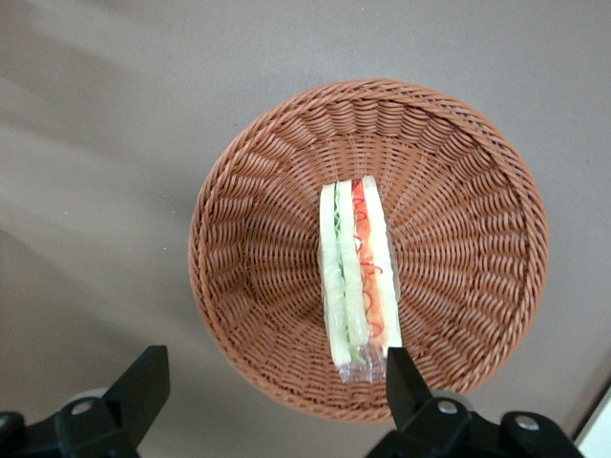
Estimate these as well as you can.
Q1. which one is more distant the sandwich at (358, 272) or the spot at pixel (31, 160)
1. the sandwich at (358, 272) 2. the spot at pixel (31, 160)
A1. 2. the spot at pixel (31, 160)

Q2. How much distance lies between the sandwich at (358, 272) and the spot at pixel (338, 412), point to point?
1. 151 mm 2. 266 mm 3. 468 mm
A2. 1. 151 mm

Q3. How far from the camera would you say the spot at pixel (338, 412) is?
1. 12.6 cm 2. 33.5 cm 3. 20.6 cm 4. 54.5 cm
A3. 2. 33.5 cm

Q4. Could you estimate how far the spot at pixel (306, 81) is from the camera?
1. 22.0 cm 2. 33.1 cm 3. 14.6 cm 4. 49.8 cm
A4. 2. 33.1 cm

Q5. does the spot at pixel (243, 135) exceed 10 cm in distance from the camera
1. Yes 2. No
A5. 1. Yes

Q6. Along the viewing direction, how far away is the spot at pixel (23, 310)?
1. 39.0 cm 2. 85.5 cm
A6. 1. 39.0 cm

